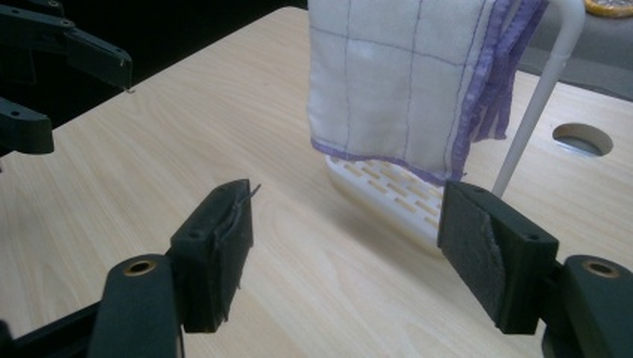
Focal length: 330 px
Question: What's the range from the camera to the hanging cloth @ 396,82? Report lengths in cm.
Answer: Around 18.9 cm.

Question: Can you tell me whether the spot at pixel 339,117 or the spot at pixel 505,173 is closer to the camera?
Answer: The spot at pixel 505,173.

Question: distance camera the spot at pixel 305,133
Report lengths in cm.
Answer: Around 38.4 cm.

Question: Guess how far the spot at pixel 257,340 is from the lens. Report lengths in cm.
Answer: Around 24.2 cm.

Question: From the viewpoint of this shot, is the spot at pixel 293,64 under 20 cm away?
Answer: No.

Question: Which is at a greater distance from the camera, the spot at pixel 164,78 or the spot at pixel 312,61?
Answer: The spot at pixel 164,78.

